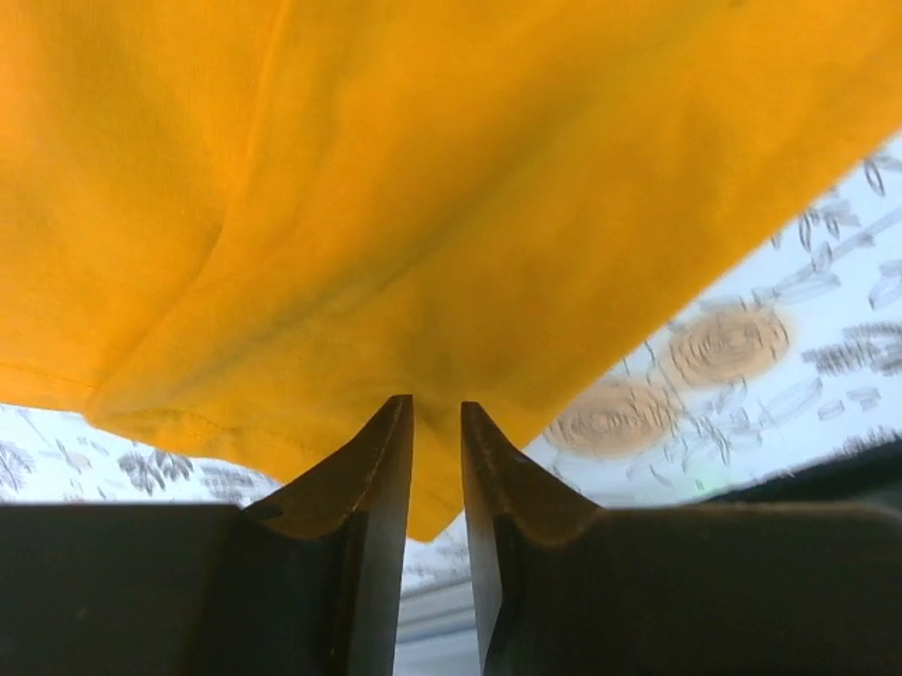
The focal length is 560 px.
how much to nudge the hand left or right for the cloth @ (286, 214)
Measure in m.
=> left: 0.034 metres
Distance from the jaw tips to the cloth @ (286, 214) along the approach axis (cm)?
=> 2.3 centimetres
